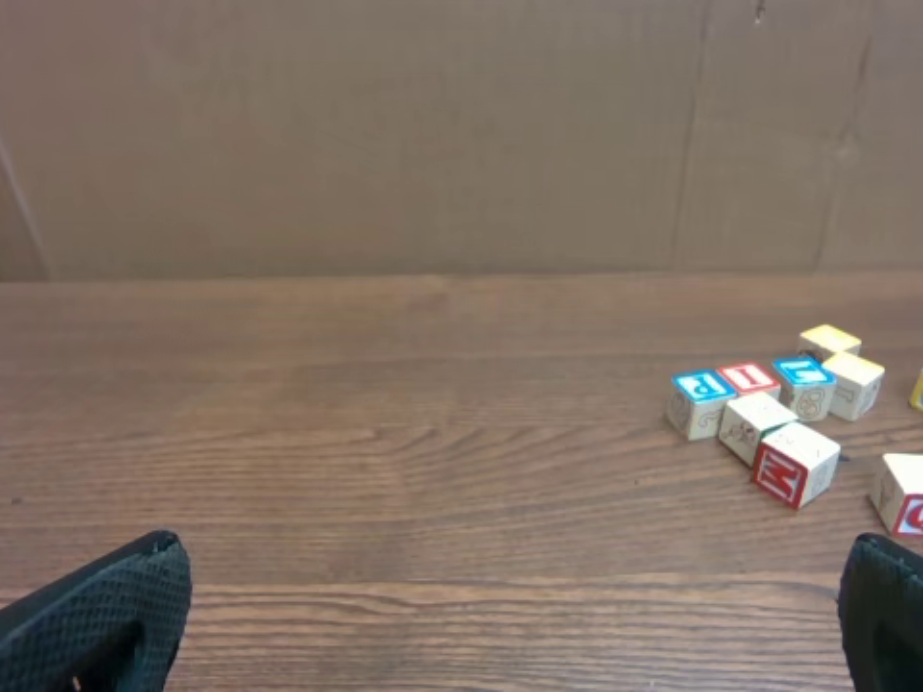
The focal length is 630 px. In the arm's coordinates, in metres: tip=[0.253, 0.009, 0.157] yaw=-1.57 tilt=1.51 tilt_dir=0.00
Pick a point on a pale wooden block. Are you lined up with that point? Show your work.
Pale wooden block: at (797, 458)
Where the gripper would land, going straight down: below the image
Gap right in the image ≈ 0.154 m
Gap up in the image ≈ 0.193 m
Image right, in the arm's axes = (cos(yaw), sin(yaw)) = (cos(-1.57), sin(-1.57)) = (0.001, -1.000)
Image up, in the arm's axes = (-sin(yaw), cos(yaw)) = (1.000, 0.001)
Move = gap right × image right + gap up × image up = 0.154 × (0.001, -1.000) + 0.193 × (1.000, 0.001) = (0.193, -0.154) m
New position = tip + move = (0.253, 0.009) + (0.193, -0.154) = (0.446, -0.145) m
Distance to move = √(0.193² + (-0.154)²) = 0.247 m
Lined up (within 0.02 m)? 0.247 ≥ 0.02, so no
